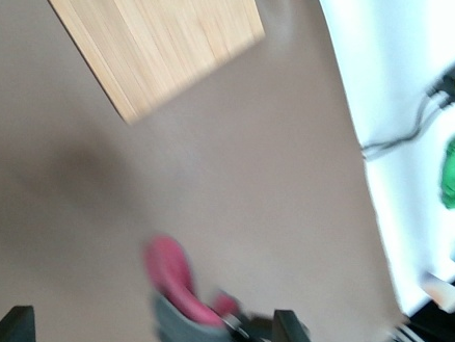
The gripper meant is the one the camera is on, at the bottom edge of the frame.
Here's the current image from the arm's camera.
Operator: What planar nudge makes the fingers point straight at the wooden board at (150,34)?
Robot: left 0.029 m, up 0.217 m
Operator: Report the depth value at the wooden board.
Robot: 0.521 m
